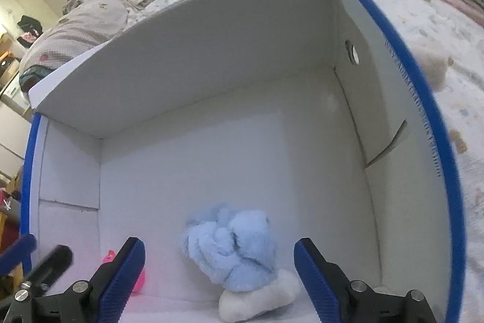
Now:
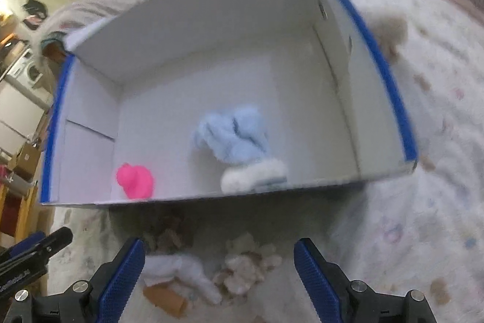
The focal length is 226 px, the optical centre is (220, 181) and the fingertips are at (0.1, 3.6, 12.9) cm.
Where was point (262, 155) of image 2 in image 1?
[268, 279]
